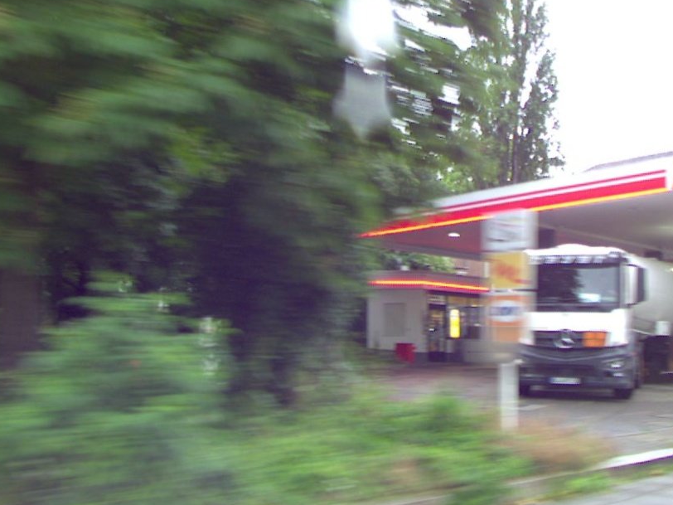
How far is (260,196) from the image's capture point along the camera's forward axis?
680cm

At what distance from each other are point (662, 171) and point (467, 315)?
20.0 m

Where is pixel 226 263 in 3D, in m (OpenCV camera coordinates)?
(-1.28, 0.13, 9.65)

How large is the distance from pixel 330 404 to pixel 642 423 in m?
5.93

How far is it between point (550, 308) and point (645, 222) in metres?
11.6

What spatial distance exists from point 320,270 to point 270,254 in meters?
1.25

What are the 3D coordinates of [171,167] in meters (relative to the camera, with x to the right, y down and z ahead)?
(-2.93, -1.43, 14.92)

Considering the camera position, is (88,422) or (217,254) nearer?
(88,422)

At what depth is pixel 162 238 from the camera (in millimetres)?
10923

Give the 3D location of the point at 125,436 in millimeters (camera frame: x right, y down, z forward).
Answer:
(-1137, 956, 4379)

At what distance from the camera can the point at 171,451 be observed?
22.0ft

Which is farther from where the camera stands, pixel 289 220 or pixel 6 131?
pixel 289 220

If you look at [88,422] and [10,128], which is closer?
[88,422]

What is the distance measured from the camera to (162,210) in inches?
402

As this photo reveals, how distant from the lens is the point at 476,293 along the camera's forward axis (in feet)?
110

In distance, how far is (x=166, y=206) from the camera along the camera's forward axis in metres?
10.5

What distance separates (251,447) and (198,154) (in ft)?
17.0

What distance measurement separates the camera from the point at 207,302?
33.3 feet

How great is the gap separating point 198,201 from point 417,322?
72.2 feet

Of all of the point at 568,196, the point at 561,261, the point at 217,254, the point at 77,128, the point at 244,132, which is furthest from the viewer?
the point at 568,196

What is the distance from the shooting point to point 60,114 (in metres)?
5.29

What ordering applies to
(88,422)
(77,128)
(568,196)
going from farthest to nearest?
1. (568,196)
2. (77,128)
3. (88,422)

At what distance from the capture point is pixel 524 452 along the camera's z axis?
22.7ft
